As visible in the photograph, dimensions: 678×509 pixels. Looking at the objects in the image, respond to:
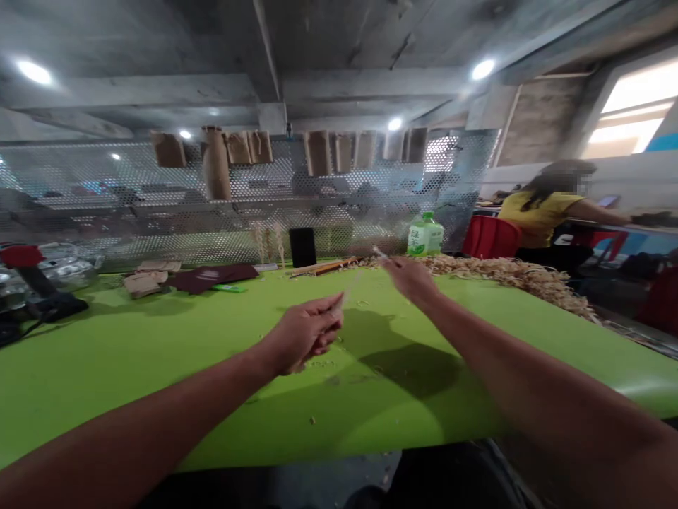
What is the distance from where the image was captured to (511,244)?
1.560 meters

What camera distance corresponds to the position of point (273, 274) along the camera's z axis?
2.238 feet

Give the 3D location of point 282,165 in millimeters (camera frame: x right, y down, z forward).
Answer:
(-1384, -2843, 5368)

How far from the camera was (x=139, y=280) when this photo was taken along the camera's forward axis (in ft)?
1.895

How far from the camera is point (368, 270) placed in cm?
71.5

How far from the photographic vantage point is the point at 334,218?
1.564m

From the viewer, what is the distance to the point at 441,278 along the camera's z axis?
0.673 meters

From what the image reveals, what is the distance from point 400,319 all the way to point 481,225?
158.4 cm

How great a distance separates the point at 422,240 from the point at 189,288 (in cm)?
72.5

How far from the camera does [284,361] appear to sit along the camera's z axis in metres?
0.242

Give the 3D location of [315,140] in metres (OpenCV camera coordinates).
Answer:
(-0.067, -0.404, 0.609)

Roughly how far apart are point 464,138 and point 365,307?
72.1 cm

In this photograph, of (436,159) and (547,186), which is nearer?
(436,159)

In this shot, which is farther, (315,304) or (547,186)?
(547,186)

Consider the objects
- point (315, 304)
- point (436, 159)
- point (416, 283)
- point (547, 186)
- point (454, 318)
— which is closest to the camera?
point (315, 304)

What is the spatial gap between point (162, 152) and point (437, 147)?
0.774m

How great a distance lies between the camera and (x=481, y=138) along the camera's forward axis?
73.4 cm

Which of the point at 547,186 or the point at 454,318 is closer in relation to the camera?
the point at 454,318

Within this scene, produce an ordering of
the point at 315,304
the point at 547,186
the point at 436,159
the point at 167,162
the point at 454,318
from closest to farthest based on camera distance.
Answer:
the point at 315,304
the point at 454,318
the point at 167,162
the point at 436,159
the point at 547,186

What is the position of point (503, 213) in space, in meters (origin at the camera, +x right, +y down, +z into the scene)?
(1.124, -0.374, 1.714)

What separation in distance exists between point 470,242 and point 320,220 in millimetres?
1226

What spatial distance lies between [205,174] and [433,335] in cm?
71.0

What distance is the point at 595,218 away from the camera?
1509 mm
